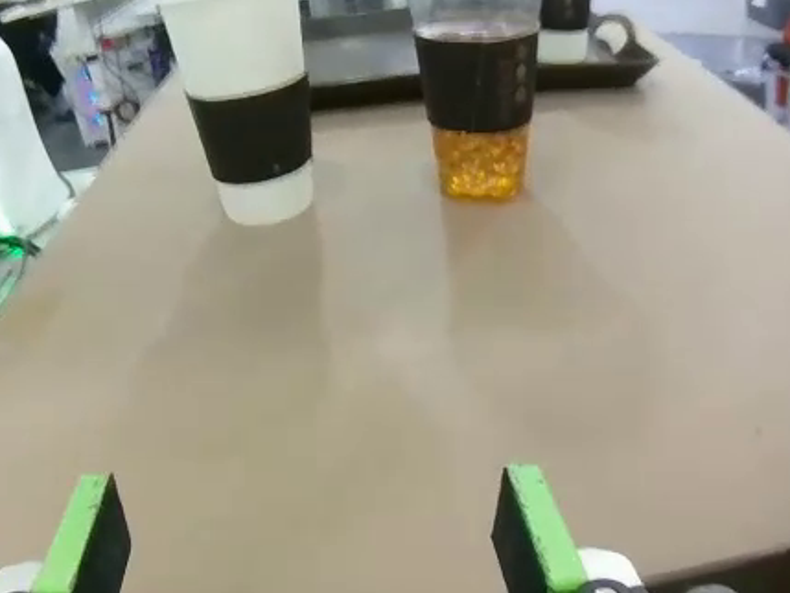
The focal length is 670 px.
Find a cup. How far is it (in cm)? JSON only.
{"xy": [232, 4], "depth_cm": 33.0}
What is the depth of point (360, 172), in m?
0.465
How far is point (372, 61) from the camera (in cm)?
67.8
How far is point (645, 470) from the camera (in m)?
0.227
